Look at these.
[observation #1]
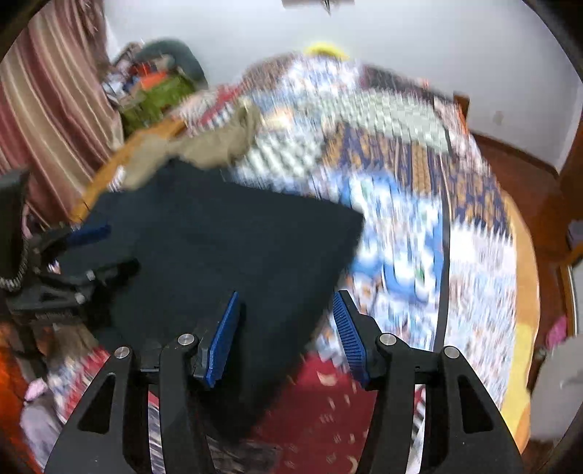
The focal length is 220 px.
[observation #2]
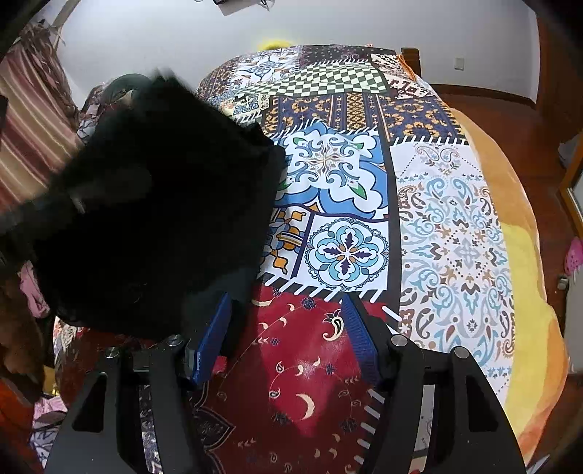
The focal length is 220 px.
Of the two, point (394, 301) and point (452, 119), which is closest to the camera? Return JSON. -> {"value": "point (394, 301)"}
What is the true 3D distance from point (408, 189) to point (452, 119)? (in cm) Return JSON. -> {"value_cm": 14}
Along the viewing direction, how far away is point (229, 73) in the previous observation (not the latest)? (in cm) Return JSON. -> {"value_cm": 128}
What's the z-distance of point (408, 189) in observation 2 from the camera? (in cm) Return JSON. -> {"value_cm": 17}
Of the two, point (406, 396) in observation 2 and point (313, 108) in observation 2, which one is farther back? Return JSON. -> {"value": "point (313, 108) in observation 2"}
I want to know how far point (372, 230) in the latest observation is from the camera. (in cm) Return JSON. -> {"value_cm": 17}
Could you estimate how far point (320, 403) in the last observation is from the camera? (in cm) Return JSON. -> {"value_cm": 10}
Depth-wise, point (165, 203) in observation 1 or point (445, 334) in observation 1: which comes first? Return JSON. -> {"value": "point (445, 334) in observation 1"}
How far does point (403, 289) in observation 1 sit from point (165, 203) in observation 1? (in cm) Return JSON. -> {"value_cm": 27}
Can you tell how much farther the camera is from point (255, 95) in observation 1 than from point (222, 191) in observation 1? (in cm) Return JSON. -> {"value_cm": 26}
